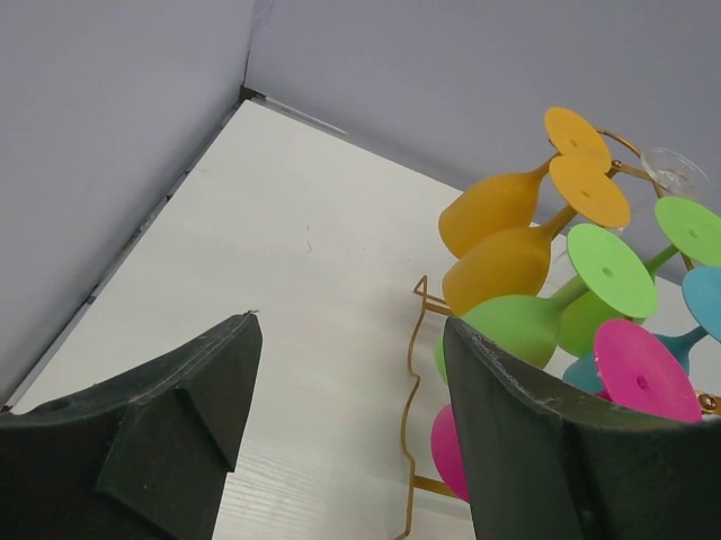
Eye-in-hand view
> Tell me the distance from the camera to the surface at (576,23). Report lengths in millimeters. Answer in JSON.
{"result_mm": 639}
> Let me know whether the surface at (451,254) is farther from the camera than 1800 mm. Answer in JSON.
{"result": false}
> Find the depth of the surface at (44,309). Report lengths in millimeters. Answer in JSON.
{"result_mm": 472}
